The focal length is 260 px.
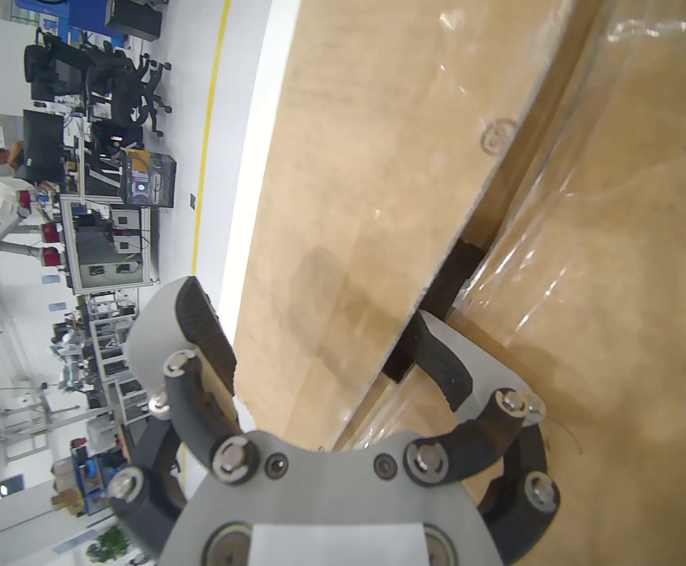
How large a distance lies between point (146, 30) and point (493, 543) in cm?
399.6

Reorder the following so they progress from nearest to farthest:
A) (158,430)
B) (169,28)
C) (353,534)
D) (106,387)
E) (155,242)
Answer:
1. (353,534)
2. (158,430)
3. (169,28)
4. (155,242)
5. (106,387)

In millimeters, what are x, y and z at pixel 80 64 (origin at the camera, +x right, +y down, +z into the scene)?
(-2314, -2026, 2029)

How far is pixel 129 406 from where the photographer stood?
3.946 metres

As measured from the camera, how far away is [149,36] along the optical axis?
7.886 feet

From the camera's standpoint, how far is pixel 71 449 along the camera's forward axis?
401.6 cm

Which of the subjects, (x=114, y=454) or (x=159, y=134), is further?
(x=114, y=454)

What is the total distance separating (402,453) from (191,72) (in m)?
2.890

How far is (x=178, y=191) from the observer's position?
2.434 metres

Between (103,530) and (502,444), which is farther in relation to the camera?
(103,530)

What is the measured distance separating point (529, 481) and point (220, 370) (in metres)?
0.102

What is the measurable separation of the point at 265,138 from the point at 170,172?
8.626ft

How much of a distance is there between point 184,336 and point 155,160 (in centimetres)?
297.1

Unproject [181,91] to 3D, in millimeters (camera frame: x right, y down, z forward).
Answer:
(-1346, -1718, 2149)

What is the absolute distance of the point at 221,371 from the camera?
9.4 cm

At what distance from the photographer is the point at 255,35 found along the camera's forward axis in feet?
4.636

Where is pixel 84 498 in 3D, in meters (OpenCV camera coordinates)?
(-4.141, 3.528, 3.742)

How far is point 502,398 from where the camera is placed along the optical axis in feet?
0.258

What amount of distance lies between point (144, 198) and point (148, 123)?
101.7 cm

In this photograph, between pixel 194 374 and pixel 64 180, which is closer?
pixel 194 374

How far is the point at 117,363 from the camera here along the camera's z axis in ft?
12.808

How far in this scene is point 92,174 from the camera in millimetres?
2283

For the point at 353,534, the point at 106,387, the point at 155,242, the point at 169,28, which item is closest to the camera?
the point at 353,534
